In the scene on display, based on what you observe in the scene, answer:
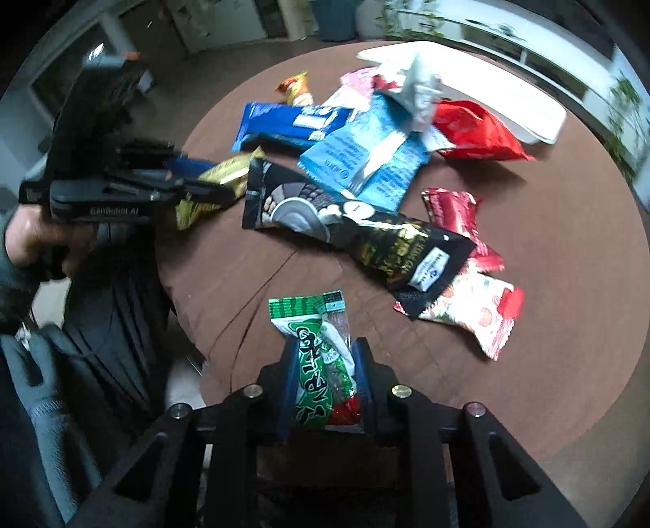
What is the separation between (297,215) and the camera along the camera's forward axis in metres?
0.136

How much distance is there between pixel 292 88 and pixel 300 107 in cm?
4.7

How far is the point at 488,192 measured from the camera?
14.7 cm

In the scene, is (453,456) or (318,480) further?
(318,480)

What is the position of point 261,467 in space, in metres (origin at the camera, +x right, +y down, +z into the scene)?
(-0.036, 0.105, 0.107)

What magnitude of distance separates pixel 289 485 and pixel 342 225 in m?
0.145

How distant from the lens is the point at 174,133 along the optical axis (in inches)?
51.40

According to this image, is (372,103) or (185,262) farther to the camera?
(185,262)

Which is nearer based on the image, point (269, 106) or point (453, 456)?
point (453, 456)

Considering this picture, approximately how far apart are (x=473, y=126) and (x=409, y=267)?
116 millimetres

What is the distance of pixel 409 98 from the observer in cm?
10.9

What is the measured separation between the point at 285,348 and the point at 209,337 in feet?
0.206

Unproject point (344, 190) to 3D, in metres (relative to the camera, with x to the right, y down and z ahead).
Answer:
(0.011, -0.052, 0.137)

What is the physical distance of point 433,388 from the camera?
0.108 m

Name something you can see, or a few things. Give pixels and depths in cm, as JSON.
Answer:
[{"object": "green snack packet", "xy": [320, 345], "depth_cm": 11.5}, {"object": "red-and-white packet", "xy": [475, 312], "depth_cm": 11.2}, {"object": "dark red wrapper", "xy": [451, 211], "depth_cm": 13.8}, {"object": "red bag", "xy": [475, 130], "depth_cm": 12.4}]

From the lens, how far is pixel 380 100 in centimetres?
13.3

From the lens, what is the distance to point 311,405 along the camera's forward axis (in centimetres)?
10.2

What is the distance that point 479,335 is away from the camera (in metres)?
0.108
